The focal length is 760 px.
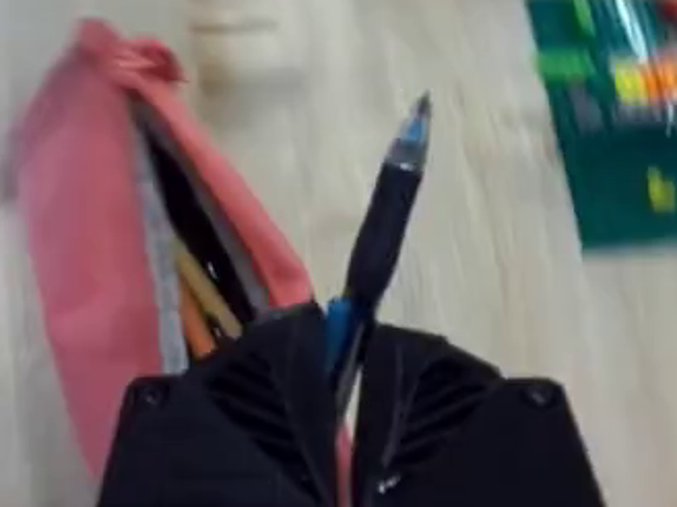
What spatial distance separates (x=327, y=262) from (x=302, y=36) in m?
0.129

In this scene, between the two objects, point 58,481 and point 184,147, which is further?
point 58,481

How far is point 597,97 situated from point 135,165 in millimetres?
234

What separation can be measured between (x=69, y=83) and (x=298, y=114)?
132 millimetres

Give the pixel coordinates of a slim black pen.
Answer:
(382, 233)

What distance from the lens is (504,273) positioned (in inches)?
16.09

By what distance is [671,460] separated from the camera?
404 mm

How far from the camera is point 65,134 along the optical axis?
0.995ft

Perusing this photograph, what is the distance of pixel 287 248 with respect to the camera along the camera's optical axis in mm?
299

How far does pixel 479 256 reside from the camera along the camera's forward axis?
0.408 metres

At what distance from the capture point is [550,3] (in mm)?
462

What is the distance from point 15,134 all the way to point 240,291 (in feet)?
0.483

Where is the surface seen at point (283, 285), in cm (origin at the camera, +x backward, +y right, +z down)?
(-29.5, -2.1, 1.3)

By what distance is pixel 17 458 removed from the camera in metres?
0.326

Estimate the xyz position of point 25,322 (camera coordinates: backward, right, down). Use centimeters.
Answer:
(-34.2, -14.2, 3.2)

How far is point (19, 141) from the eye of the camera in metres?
0.338

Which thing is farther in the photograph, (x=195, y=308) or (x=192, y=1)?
(x=192, y=1)

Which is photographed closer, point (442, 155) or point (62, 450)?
point (62, 450)
